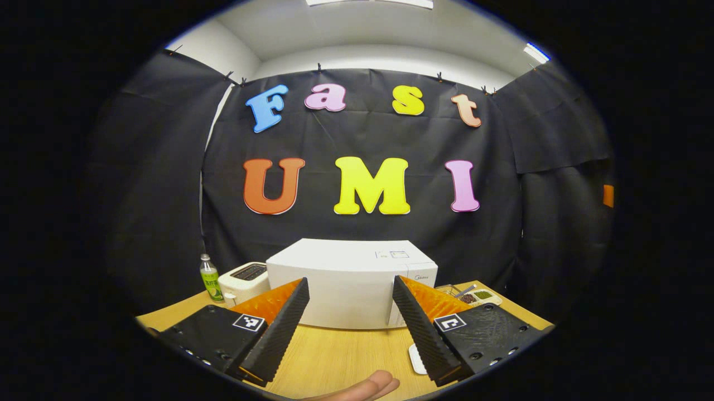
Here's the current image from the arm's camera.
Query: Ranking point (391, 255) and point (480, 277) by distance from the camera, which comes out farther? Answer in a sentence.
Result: Point (480, 277), it's more distant.
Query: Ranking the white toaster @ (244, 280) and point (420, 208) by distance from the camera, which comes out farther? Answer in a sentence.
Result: Point (420, 208), it's more distant.
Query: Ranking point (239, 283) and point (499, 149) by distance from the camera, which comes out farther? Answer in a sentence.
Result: Point (499, 149), it's more distant.
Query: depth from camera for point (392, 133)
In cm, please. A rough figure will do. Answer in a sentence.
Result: The camera is 83 cm from point (392, 133).
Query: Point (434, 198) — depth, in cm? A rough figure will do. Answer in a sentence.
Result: That's 81 cm.
